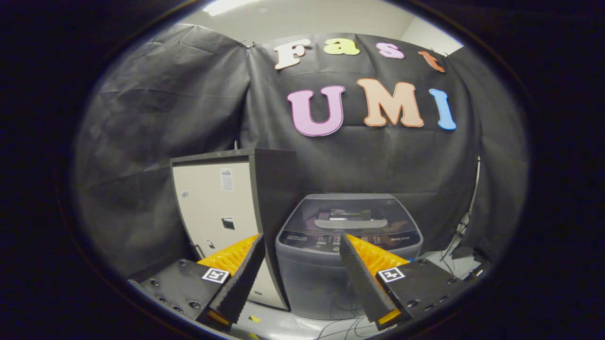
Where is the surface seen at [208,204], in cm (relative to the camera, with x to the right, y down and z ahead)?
(-25.4, 8.4, 34.1)

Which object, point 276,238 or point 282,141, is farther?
point 282,141

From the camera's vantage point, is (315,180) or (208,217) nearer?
(208,217)

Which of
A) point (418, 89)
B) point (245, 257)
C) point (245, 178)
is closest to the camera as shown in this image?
point (245, 257)

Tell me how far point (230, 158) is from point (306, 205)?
0.33 metres

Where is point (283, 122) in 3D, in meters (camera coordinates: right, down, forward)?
(-0.111, -0.307, 0.726)

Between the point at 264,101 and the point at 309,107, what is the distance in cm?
24.9

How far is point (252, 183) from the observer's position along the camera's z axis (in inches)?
11.64

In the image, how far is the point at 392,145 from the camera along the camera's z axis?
0.63 meters

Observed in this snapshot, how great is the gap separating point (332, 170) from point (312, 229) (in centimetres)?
38.7

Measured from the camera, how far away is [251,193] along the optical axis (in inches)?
11.85

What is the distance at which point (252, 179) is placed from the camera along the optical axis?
294 millimetres

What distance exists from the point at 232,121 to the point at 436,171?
1117 mm

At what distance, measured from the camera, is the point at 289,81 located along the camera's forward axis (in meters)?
0.68

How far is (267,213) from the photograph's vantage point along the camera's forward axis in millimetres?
341

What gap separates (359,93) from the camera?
0.61 metres

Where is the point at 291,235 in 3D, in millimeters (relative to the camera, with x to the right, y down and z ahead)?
(-37, 176, 371)

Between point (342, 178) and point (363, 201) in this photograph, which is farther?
point (342, 178)

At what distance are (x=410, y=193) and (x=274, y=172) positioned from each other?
26.05 inches

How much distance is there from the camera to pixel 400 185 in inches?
25.68

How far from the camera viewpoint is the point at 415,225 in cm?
32.5

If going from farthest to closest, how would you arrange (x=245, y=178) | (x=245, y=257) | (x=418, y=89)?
(x=418, y=89) > (x=245, y=178) > (x=245, y=257)

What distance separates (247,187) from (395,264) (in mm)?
291
